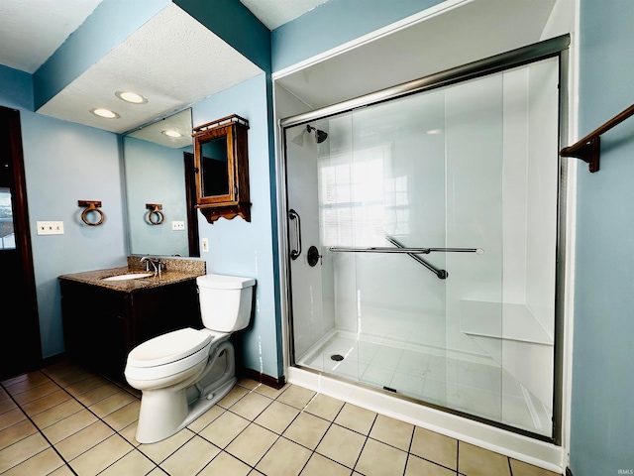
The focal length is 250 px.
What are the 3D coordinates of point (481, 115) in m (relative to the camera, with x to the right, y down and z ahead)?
(1.19, -0.88, 1.77)

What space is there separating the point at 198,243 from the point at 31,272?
4.37 feet

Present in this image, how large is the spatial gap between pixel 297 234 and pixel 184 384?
1.17 metres

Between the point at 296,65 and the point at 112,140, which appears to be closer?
the point at 296,65

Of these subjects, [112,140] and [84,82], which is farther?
[112,140]

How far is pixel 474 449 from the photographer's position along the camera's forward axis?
1.23 meters

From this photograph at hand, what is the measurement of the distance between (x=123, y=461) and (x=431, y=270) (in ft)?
7.27

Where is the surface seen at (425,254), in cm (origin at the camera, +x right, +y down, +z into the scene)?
(89, 13, 202)

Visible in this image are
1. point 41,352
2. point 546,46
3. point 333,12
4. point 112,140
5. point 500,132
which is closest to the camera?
point 546,46

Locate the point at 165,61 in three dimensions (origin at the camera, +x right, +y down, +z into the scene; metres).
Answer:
(-0.91, -1.06, 1.48)

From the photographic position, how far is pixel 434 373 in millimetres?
1747

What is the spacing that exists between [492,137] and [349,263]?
57.6 inches

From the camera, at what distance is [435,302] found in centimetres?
204

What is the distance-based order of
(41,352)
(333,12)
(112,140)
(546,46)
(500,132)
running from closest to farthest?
(546,46)
(333,12)
(500,132)
(41,352)
(112,140)

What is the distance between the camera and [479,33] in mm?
1326

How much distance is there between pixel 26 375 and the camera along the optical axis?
195 cm

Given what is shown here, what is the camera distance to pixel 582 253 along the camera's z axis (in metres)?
0.97

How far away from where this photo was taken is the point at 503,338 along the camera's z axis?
4.99 feet

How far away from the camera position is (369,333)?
229 cm

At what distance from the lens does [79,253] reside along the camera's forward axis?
2256 mm

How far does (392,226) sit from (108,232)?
2.74 metres

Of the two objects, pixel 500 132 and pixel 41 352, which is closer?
pixel 500 132

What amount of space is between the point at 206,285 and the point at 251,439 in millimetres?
957
